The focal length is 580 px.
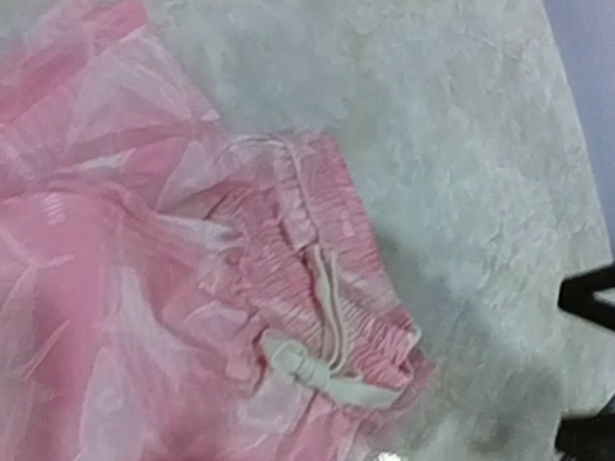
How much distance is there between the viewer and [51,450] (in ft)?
0.817

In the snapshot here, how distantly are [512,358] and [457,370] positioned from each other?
74mm

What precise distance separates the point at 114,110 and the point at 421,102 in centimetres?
23.7

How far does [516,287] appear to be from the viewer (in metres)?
0.486

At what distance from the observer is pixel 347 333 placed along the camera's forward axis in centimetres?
32.5

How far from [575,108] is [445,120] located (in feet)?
0.707

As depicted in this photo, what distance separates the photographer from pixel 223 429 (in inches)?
11.72

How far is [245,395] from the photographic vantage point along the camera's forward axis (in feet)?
0.998

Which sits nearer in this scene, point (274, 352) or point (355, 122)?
point (274, 352)

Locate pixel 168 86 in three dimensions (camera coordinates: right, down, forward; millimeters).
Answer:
(-82, -85, 325)

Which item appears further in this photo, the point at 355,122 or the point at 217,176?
the point at 355,122

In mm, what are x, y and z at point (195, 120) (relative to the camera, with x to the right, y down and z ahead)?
(-66, -65, 332)

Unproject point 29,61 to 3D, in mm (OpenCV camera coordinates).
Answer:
(-152, -93, 282)

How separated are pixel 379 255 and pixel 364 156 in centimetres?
7.1

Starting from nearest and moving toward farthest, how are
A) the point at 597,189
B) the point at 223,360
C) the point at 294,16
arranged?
the point at 223,360 → the point at 294,16 → the point at 597,189

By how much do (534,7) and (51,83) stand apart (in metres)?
0.477

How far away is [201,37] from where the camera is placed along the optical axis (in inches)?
13.33

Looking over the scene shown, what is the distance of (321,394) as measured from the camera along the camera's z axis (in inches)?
12.49

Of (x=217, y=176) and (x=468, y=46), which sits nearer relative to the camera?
(x=217, y=176)

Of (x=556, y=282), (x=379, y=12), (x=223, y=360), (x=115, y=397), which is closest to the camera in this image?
(x=115, y=397)

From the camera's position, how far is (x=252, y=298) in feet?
1.025

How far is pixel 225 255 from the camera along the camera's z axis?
297 mm

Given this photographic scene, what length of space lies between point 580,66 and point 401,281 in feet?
1.273
